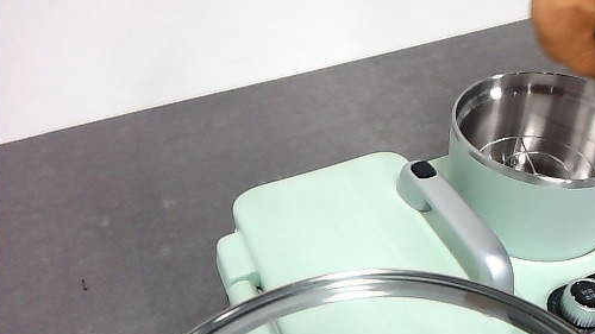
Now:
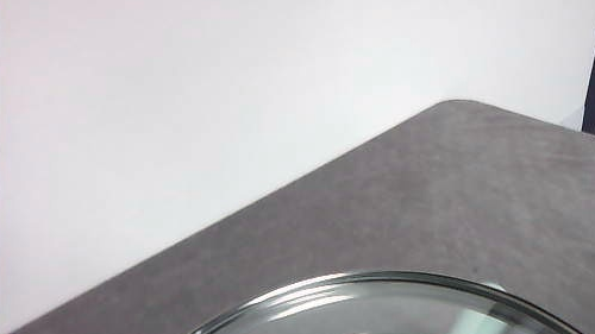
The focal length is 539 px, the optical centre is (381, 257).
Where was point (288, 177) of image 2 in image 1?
[511, 17]
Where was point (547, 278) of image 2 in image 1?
out of view
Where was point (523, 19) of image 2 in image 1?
out of view
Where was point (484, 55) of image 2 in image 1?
out of view
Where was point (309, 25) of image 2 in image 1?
out of view
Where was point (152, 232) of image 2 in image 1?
[405, 30]
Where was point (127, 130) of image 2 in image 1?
out of view
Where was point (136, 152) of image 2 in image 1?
out of view
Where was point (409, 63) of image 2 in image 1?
out of view
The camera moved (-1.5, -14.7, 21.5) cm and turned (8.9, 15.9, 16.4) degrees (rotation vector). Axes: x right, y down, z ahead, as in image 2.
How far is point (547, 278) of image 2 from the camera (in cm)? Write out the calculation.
Same point in image 1: out of view, so can't triangulate
Depth ≈ 56.1 cm
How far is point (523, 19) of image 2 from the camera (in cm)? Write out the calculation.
Same point in image 1: out of view, so can't triangulate
Depth ≈ 101.3 cm
